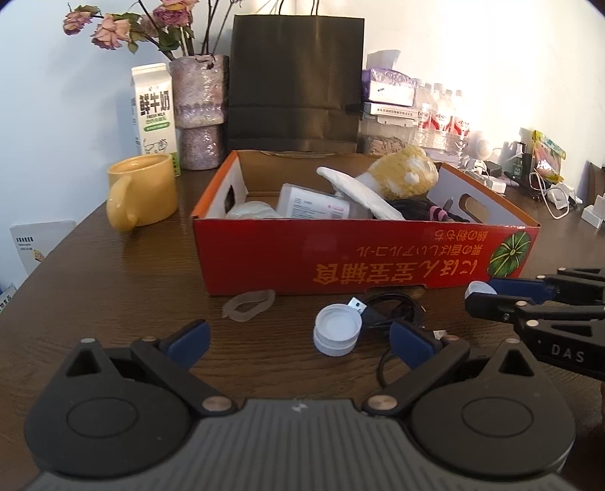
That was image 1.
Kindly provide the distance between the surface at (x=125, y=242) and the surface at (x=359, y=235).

around 0.271 m

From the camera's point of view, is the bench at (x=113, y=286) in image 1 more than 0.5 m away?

nope

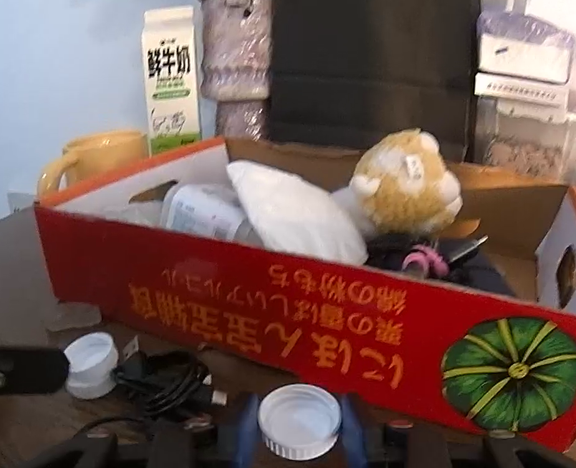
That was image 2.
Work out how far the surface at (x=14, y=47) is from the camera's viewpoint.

around 1.017 m

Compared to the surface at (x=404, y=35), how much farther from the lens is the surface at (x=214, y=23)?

around 0.090 m

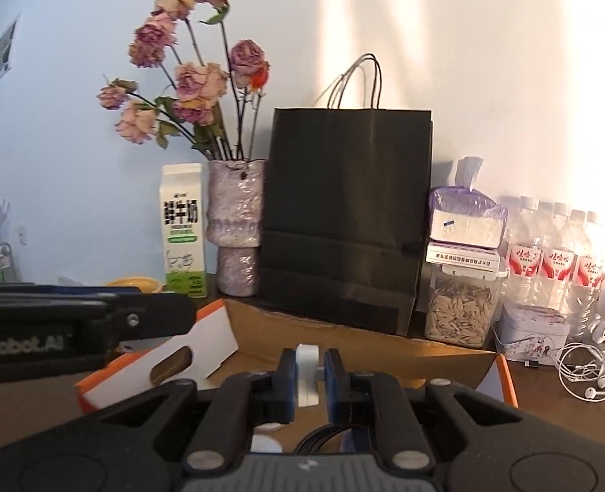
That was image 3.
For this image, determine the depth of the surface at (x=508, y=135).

around 0.485 m

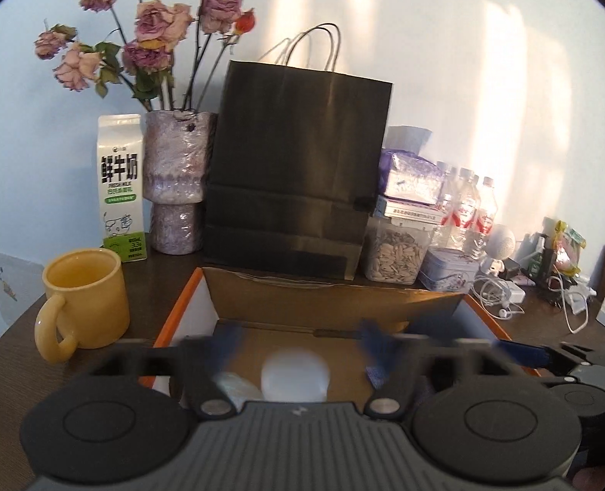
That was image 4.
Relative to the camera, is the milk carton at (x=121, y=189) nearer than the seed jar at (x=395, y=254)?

yep

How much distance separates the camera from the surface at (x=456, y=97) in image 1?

around 0.554 m

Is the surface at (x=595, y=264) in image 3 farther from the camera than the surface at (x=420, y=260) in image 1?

yep

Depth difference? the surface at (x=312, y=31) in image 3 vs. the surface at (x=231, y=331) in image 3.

around 0.158 m

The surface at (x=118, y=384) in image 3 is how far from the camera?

around 0.258 m

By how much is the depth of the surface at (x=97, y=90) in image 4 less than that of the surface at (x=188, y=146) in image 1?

0.226 m

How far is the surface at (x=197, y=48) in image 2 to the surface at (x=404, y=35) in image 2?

around 0.286 m

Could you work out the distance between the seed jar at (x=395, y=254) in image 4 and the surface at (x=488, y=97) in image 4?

around 0.427 m

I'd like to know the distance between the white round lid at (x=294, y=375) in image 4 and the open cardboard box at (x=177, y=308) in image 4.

around 0.130 m

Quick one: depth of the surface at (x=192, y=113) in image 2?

around 0.623 m

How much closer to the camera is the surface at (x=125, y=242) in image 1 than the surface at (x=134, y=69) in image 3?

0.483 m

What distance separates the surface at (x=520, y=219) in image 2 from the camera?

around 0.350 m

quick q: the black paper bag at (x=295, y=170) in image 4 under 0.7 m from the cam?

yep

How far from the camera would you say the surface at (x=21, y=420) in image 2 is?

around 0.186 m

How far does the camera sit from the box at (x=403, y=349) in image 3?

around 0.344 m

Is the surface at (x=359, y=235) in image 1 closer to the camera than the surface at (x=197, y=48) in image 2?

yep

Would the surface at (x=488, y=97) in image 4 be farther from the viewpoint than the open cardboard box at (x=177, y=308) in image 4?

yep

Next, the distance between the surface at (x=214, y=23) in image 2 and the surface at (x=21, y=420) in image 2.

around 0.551 m

